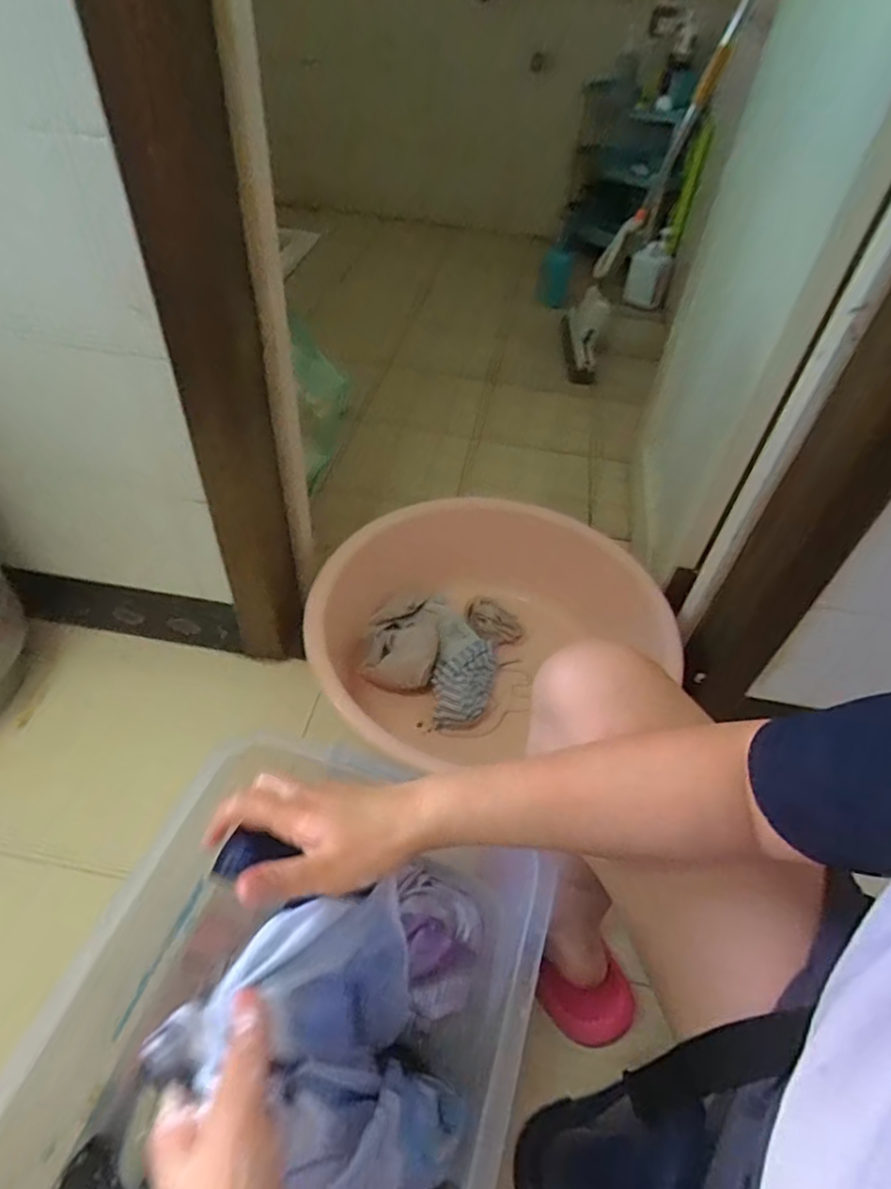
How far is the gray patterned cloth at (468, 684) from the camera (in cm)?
103.5
